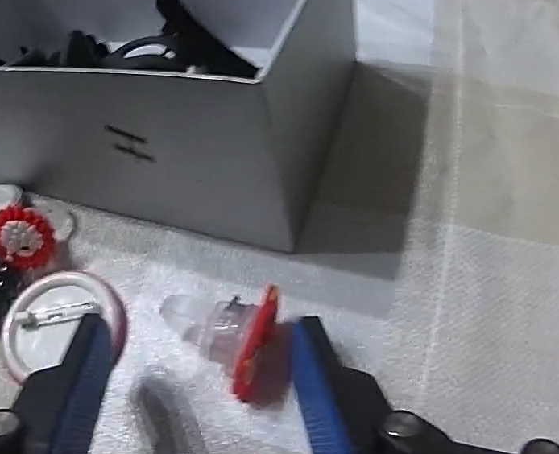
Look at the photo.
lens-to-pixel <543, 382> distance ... 11.6 cm
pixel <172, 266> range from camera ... 15.1 cm
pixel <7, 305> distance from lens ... 14.6 cm
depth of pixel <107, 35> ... 22.2 cm
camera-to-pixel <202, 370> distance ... 13.1 cm
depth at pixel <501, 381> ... 11.8 cm
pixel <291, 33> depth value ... 11.0 cm
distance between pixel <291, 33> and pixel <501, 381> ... 10.3 cm
